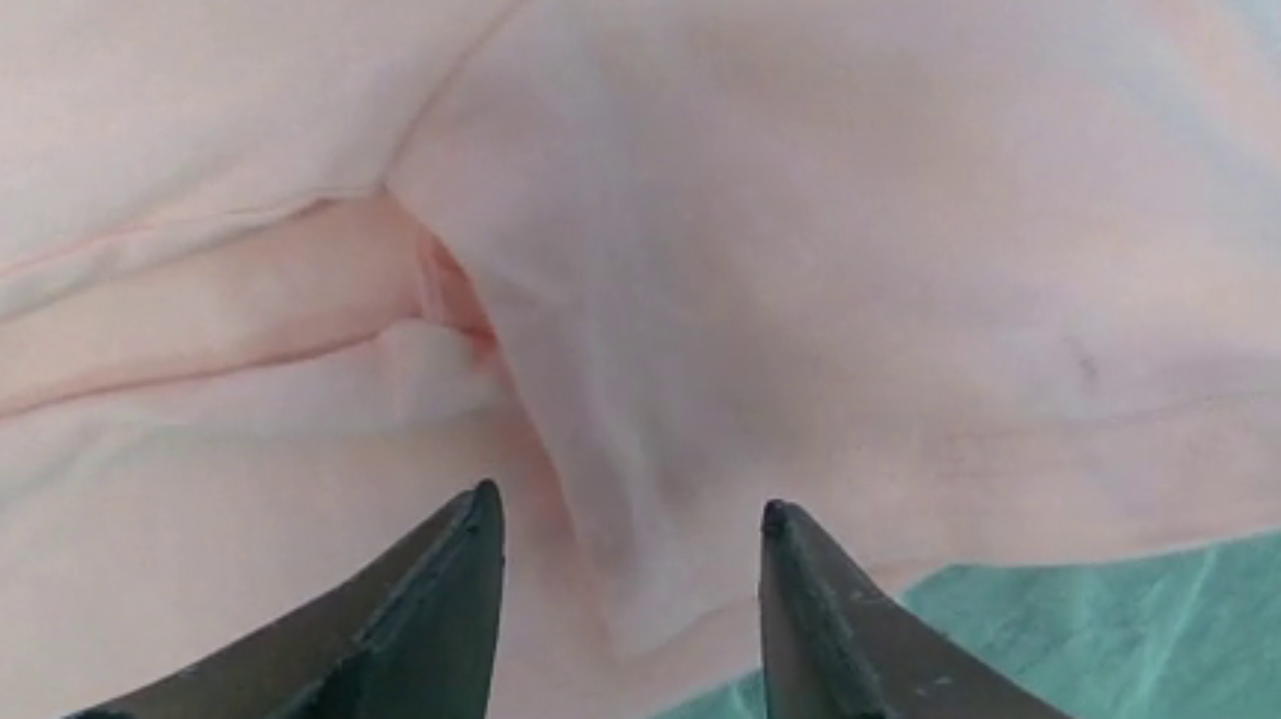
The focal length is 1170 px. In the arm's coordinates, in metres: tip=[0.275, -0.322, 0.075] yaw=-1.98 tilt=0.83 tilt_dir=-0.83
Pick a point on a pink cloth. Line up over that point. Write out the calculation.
Pink cloth: pixel (913, 102)
Where the gripper would land: (499, 437)
Error right in the picture ≈ 0.076 m
Error up in the picture ≈ 0.060 m
Picture right, in the arm's axes = (cos(yaw), sin(yaw)) = (cos(-1.98), sin(-1.98)) = (-0.398, -0.917)
Picture up, in the arm's axes = (-sin(yaw), cos(yaw)) = (0.917, -0.398)
Move = error right · picture right + error up · picture up = 0.076 · (-0.398, -0.917) + 0.060 · (0.917, -0.398) = (0.025, -0.094) m
New position = tip + move = (0.275, -0.322) + (0.025, -0.094) = (0.300, -0.416) m
Distance to move = √(0.025² + (-0.094)²) = 0.097 m
Lined up already (within 0.02 m)? 0.097 ≥ 0.02, so no
